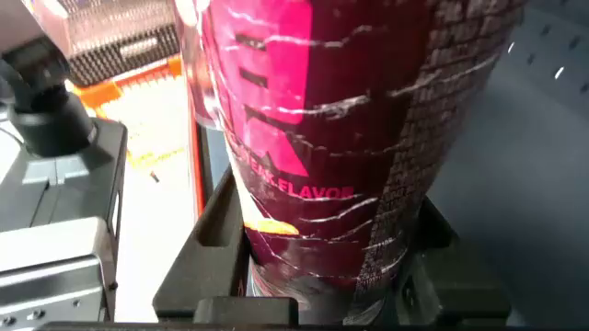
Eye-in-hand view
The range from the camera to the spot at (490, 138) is 23.6cm.
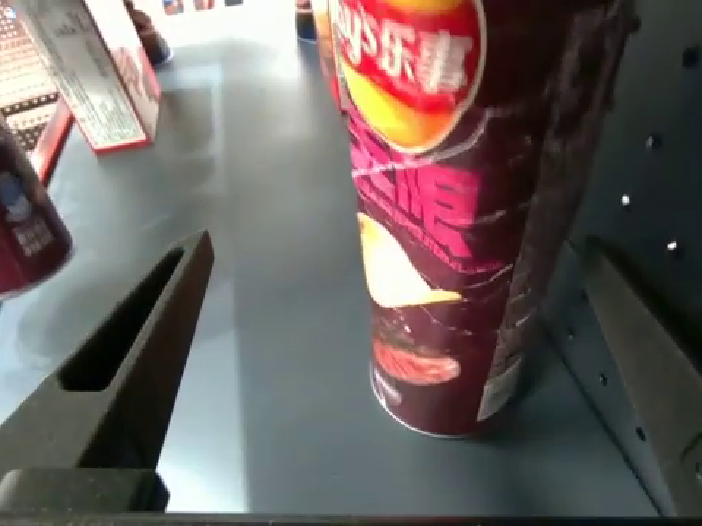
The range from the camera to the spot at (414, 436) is 21.5cm.
